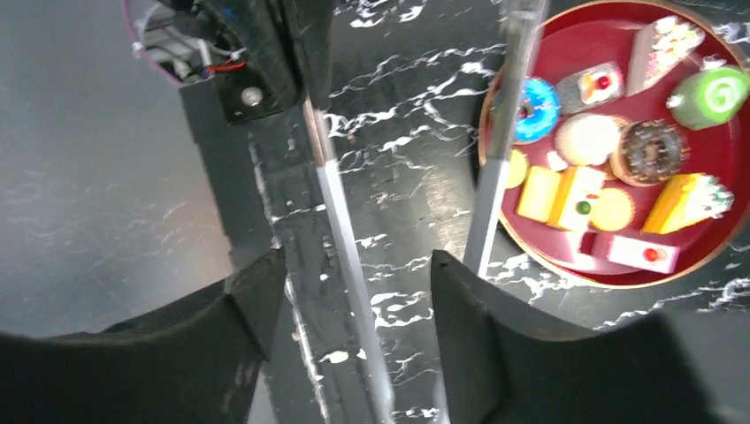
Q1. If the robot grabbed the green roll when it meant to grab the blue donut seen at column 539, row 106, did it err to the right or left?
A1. right

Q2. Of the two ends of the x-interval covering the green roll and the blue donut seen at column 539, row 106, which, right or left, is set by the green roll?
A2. right

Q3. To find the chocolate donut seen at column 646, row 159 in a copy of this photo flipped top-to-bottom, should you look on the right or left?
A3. right

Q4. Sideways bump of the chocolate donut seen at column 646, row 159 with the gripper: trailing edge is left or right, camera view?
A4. left

